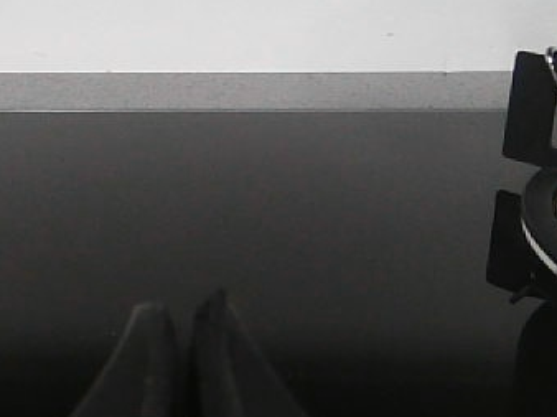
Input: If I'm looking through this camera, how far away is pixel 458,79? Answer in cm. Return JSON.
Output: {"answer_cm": 54.5}
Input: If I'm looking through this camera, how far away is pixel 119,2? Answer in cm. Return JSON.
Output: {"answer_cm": 52.8}
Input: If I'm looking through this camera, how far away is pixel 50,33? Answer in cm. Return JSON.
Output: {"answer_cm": 53.4}
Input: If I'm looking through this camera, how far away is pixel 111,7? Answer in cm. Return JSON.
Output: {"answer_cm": 52.9}
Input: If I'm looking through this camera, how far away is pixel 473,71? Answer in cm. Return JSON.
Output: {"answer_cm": 56.5}
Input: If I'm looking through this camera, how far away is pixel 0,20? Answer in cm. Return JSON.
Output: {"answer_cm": 52.7}
